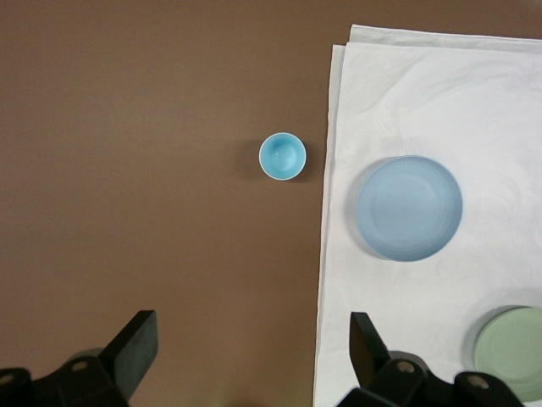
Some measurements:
The distance from the camera to the spot at pixel <470, 226> is 0.626 m.
The picture puts the spot at pixel <42, 278> at a depth of 0.649 m.
From the viewpoint of this photo, the spot at pixel <270, 303> is 0.651 m away.
